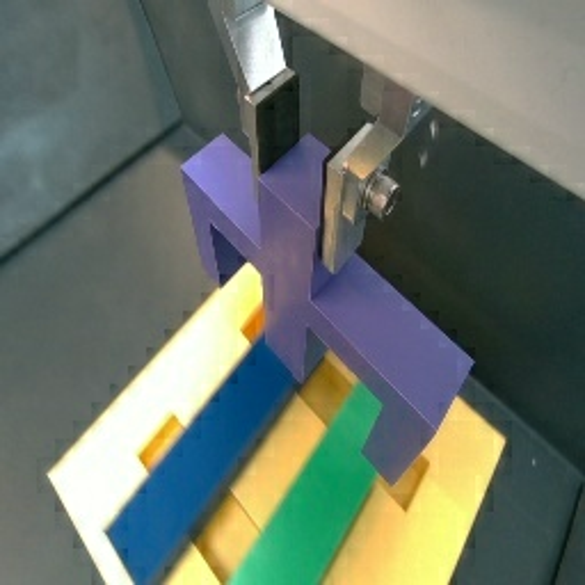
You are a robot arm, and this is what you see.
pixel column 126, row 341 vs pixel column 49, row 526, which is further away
pixel column 126, row 341
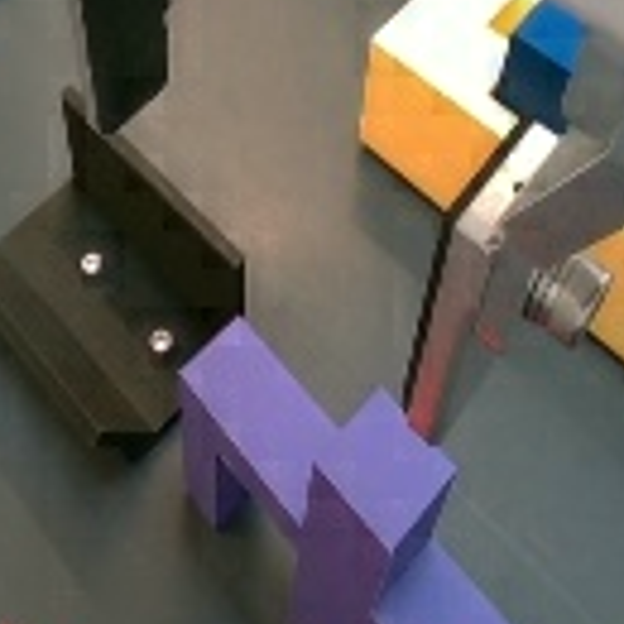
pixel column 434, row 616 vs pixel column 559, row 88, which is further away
pixel column 559, row 88
